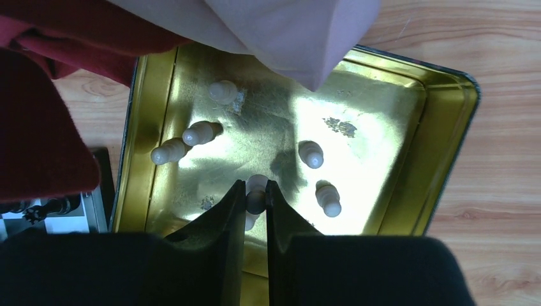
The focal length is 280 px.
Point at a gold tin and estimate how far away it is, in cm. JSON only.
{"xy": [386, 116], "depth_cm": 18.4}
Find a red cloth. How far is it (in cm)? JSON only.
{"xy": [83, 22], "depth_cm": 7.9}
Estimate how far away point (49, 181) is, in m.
0.074
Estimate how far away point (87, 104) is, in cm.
19.8
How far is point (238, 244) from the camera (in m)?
0.101
